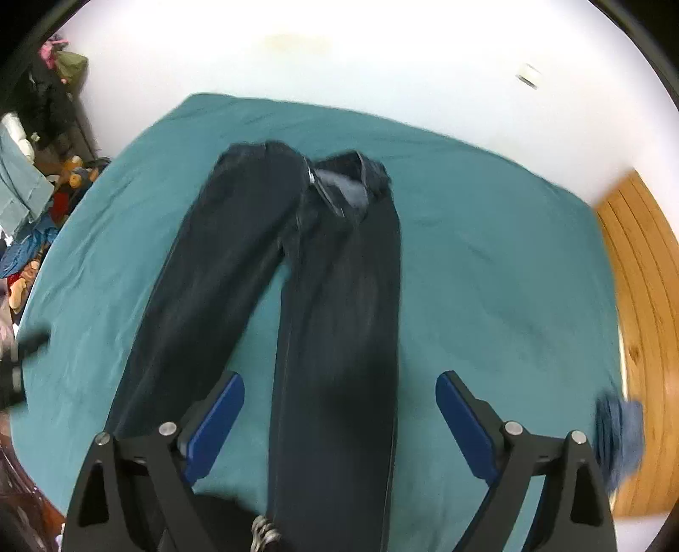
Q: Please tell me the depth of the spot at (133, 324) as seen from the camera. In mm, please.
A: 408 mm
